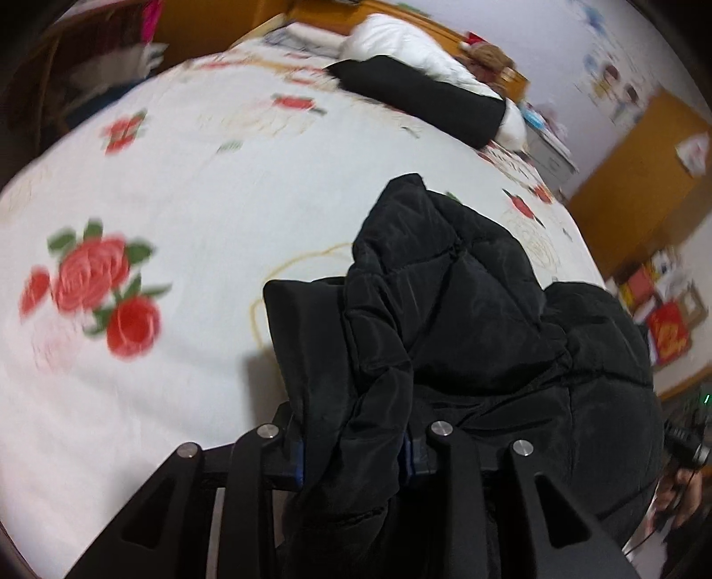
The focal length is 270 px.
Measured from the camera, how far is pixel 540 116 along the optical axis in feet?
3.405

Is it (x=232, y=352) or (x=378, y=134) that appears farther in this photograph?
(x=378, y=134)

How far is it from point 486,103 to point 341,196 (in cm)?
76.3

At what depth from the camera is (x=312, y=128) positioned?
1.237 feet

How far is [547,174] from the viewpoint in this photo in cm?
117.1

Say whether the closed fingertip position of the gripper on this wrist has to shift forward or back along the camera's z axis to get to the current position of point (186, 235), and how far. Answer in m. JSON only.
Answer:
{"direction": "forward", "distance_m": 0.066}

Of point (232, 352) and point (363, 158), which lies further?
point (363, 158)

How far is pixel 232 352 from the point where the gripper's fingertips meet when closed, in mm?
82

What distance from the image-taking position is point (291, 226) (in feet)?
0.793

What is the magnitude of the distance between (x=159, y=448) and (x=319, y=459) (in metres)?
0.106

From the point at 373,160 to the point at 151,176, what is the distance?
308mm

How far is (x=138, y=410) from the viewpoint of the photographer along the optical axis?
11.5 centimetres

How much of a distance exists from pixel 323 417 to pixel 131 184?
0.312 m

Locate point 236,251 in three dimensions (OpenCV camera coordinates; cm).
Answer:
(-9.4, -4.4, 20.6)

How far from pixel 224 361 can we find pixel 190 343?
2.7cm

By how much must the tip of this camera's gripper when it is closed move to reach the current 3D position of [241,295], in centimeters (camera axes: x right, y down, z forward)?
(-7.9, -4.2, 5.6)

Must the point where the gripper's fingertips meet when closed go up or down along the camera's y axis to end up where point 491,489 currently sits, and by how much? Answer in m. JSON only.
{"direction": "down", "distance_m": 0.021}

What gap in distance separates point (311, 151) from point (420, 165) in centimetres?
20.7

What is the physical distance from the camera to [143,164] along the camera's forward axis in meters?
0.225

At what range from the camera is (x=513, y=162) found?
0.828 meters

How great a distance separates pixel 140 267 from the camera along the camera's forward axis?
0.166 metres

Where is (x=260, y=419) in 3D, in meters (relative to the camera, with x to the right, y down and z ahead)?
(-0.053, 0.066, 0.144)

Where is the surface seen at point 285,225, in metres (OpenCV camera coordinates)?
(-0.061, -0.074, 0.239)

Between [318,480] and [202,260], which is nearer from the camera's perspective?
[318,480]

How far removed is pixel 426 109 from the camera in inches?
24.13

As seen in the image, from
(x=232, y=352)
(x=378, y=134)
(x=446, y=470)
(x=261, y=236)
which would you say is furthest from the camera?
(x=378, y=134)

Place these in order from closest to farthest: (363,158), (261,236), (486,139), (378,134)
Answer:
(261,236)
(363,158)
(378,134)
(486,139)
